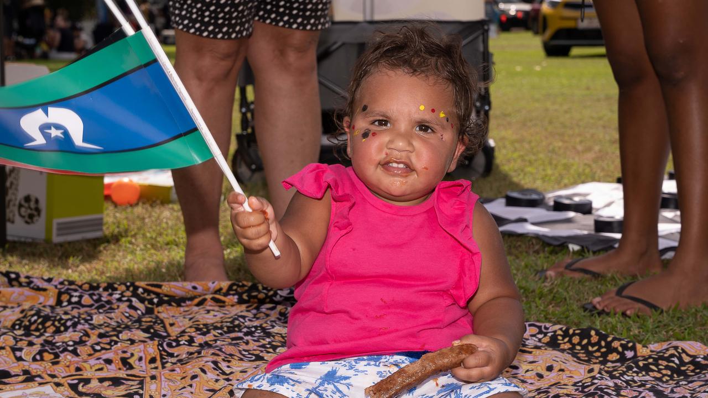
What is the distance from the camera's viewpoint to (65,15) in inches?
1014

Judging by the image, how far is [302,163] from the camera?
306 cm

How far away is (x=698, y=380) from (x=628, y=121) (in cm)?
111

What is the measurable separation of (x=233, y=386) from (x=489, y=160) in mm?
3713

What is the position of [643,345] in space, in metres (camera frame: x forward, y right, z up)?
(2.46, 0.85, -0.43)

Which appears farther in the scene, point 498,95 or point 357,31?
point 498,95

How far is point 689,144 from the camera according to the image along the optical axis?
263 cm

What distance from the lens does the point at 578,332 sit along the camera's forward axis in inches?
96.8

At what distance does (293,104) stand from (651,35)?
4.05 feet

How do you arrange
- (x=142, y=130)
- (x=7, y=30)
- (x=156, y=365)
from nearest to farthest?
(x=142, y=130) → (x=156, y=365) → (x=7, y=30)

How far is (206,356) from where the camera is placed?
2.27 meters

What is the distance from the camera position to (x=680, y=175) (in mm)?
2668

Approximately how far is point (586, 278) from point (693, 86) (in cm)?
82

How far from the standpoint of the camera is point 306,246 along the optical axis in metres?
1.85

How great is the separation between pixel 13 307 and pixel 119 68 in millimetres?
1283

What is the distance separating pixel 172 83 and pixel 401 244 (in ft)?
1.97

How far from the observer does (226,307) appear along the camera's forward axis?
278cm

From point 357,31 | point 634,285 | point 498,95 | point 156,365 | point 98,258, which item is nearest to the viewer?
point 156,365

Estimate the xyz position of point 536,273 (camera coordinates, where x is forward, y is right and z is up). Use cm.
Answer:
(319, 70, -28)

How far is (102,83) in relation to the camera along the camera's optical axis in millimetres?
1758

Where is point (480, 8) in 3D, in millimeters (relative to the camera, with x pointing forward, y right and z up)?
(5301, 804, 1211)

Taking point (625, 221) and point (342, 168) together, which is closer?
point (342, 168)

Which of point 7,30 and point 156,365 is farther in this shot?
point 7,30
